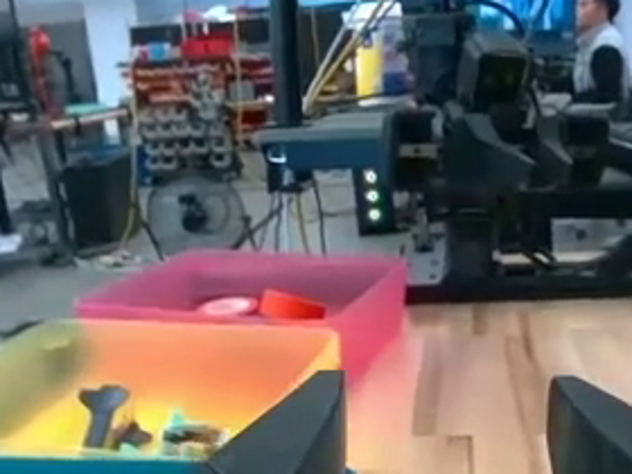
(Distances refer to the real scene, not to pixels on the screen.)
A straight line from point x=466, y=269 to point x=414, y=396 would be 203 millimetres long.
Out of point x=46, y=37 and point x=310, y=443, the one further from the camera is point x=46, y=37.
The camera depth at point x=414, y=396 is 425 millimetres.
Out of point x=68, y=231 and point x=466, y=269, closest to the camera is point x=466, y=269.
From the viewpoint of this photo, point x=499, y=384 is 420 millimetres away.
The camera sees point x=601, y=344 at a depth of 452 millimetres.
